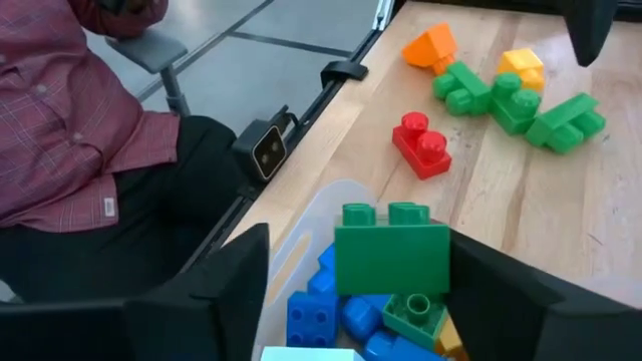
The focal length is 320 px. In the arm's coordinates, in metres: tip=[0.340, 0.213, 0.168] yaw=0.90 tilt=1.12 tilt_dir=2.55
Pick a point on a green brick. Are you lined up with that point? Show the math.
Green brick: at (391, 256)
Spot straight below the gripper: (353, 237)
Gap right in the picture ≈ 0.011 m
Gap up in the picture ≈ -0.016 m
Picture right, in the arm's axes = (cos(yaw), sin(yaw)) = (cos(0.90), sin(0.90)) = (0.622, 0.783)
Picture up, in the arm's axes = (-sin(yaw), cos(yaw)) = (-0.783, 0.622)
Move = gap right · picture right + gap up · picture up = 0.011 · (0.622, 0.783) + (-0.016) · (-0.783, 0.622) = (0.019, -0.001) m
New position = tip + move = (0.340, 0.213) + (0.019, -0.001) = (0.359, 0.212) m
Length of the move = √(0.019² + (-0.001)²) = 0.019 m
Lined up (within 0.02 m)? 0.019 < 0.02, so yes
